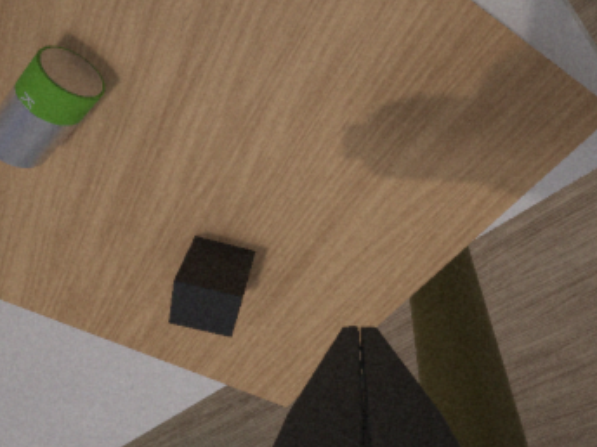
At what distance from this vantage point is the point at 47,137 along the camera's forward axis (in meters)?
0.186

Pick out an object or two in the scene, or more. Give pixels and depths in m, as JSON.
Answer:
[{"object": "cube", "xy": [210, 286], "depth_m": 0.219}, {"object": "battery", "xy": [42, 108], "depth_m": 0.174}]

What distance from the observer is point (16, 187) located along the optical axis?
0.772 ft

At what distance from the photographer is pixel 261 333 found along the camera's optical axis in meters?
0.290

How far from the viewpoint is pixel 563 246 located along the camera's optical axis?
1221mm

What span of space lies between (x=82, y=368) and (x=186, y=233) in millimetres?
173

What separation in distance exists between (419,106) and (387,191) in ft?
0.150

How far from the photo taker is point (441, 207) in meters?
0.211

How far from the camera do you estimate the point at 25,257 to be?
0.879 ft

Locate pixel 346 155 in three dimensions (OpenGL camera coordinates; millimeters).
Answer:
(23, 32, -199)

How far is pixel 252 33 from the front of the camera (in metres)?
0.170

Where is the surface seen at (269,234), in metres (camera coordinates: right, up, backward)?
(-0.015, -0.005, -0.236)

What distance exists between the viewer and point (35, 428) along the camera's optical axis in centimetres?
41.1
